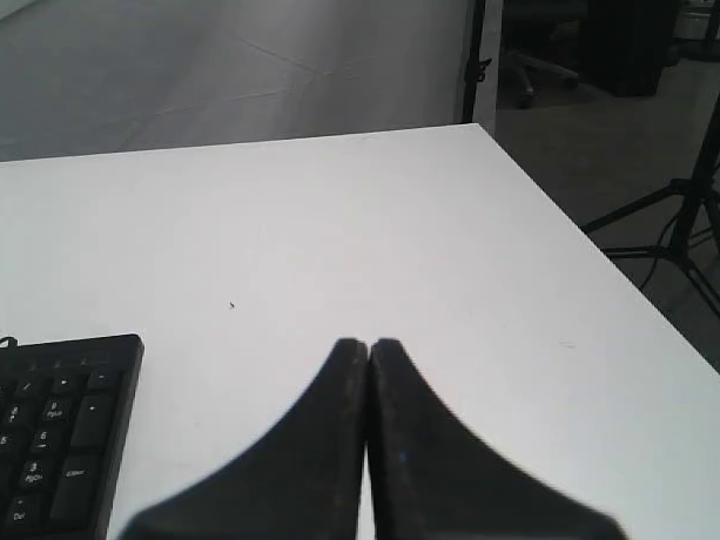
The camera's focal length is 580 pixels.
<question>For the spot at pixel column 674, row 238 and the spot at pixel column 318, row 115, which is farther from the camera?
1: the spot at pixel column 318, row 115
2: the spot at pixel column 674, row 238</question>
<answer>2</answer>
<question>The spot at pixel column 216, row 282 is how far from the camera?
1: 62.9 cm
2: 43.8 cm
3: 30.6 cm
4: 21.3 cm</question>
<answer>2</answer>
<question>I'd like the distance from the camera to the spot at pixel column 697, row 432.
1: 32.1 cm
2: 20.6 cm</question>
<answer>1</answer>
<question>how far is it the spot at pixel column 318, row 115 to the spot at pixel column 686, row 181
1: 326.9 cm
2: 39.2 cm
3: 79.5 cm
4: 161.2 cm</question>
<answer>3</answer>
